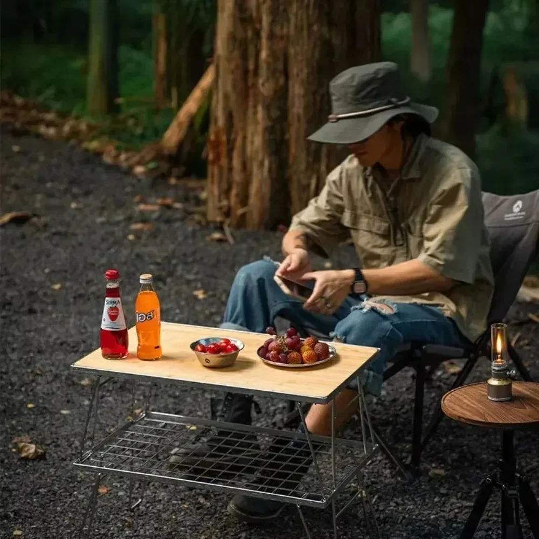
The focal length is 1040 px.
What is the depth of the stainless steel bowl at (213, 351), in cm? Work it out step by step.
Endpoints: (189, 347), (243, 347)
True size ≈ 17.5 cm
Size in the image = 243 − 189 = 54 px
Depth = focal length × true size / size in the image = 1040 × 17.5 / 54 = 337.0 cm
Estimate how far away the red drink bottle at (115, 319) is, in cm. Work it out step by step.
Endpoints: (113, 268), (113, 359)
True size ≈ 30.5 cm
Size in the image = 359 − 268 = 91 px
Depth = focal length × true size / size in the image = 1040 × 30.5 / 91 = 348.6 cm
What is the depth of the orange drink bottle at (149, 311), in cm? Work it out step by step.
Endpoints: (146, 273), (149, 361)
True size ≈ 29.4 cm
Size in the image = √((149 − 146)² + (361 − 273)²) = 88 px
Depth = focal length × true size / size in the image = 1040 × 29.4 / 88 = 347.5 cm
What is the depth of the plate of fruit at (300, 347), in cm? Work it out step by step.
Endpoints: (256, 351), (335, 351)
True size ≈ 26.1 cm
Size in the image = 335 − 256 = 79 px
Depth = focal length × true size / size in the image = 1040 × 26.1 / 79 = 343.6 cm
